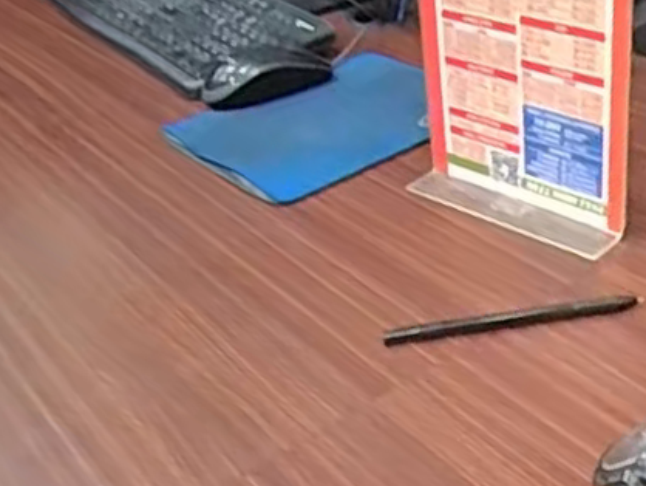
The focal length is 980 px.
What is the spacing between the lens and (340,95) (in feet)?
2.64

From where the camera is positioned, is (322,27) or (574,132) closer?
(574,132)

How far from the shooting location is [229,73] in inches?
32.71

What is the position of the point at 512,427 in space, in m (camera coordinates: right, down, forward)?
(0.089, 0.086, 0.451)

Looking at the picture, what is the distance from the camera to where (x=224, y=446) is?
0.46 metres

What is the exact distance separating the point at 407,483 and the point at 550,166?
247 mm

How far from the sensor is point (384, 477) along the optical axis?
0.44m

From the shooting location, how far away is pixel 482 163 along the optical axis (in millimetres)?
636

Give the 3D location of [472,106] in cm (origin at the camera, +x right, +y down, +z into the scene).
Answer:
(9.6, -8.8, 62.0)

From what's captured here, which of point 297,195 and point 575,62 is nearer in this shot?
point 575,62

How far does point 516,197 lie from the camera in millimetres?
623

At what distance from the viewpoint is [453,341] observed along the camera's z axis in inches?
20.18

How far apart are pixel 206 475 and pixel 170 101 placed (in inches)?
17.90

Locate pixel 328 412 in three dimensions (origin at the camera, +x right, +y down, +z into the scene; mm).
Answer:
(3, 82, 477)

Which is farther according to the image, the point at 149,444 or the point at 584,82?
the point at 584,82

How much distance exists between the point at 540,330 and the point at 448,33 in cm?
20.5

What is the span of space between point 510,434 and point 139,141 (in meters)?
0.46

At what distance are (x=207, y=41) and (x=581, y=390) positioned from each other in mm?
568

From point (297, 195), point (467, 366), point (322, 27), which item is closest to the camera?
point (467, 366)

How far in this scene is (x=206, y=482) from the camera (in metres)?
0.44

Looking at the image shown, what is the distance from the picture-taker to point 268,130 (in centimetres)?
76.5

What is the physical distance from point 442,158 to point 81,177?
0.943ft

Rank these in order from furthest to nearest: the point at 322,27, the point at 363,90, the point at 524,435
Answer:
1. the point at 322,27
2. the point at 363,90
3. the point at 524,435
